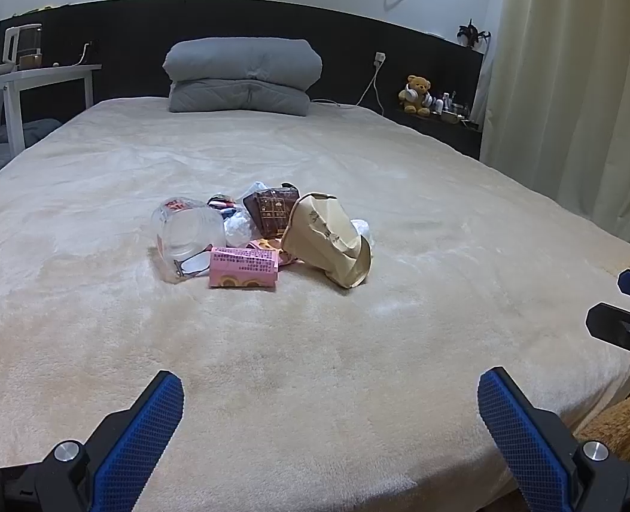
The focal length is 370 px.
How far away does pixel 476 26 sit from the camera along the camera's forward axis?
205.1 centimetres

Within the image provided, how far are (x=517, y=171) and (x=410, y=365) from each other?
1919 millimetres

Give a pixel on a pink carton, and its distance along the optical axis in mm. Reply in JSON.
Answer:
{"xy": [245, 267], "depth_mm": 330}

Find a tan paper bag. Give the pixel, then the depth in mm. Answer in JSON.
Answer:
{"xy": [329, 246], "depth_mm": 341}

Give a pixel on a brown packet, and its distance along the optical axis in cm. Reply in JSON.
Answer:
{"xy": [273, 209], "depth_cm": 39.4}

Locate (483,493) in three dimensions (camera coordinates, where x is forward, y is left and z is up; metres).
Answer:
(0.283, -0.165, -0.234)

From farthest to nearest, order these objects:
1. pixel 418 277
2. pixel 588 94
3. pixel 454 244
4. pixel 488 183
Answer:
pixel 588 94, pixel 488 183, pixel 454 244, pixel 418 277

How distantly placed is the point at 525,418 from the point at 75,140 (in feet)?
3.590

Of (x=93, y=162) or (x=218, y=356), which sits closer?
(x=218, y=356)

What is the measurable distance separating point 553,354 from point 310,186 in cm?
44.7

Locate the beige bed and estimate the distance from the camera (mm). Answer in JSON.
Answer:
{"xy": [331, 353], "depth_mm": 291}

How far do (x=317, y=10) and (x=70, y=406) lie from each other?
7.048 ft

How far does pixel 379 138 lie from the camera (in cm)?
119.3

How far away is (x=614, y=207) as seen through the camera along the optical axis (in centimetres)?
104.9

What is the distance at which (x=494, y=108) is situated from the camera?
1911 millimetres

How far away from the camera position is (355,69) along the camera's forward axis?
1962mm

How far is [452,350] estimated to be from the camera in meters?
0.314

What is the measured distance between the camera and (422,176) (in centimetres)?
80.5

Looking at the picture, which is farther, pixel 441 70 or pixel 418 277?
pixel 441 70

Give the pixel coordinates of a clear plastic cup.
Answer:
(183, 239)

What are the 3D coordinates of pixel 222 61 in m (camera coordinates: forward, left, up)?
(1.364, 0.394, 0.817)

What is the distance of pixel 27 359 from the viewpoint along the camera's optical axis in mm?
207

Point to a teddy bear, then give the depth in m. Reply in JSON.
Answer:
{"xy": [416, 94], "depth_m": 2.033}
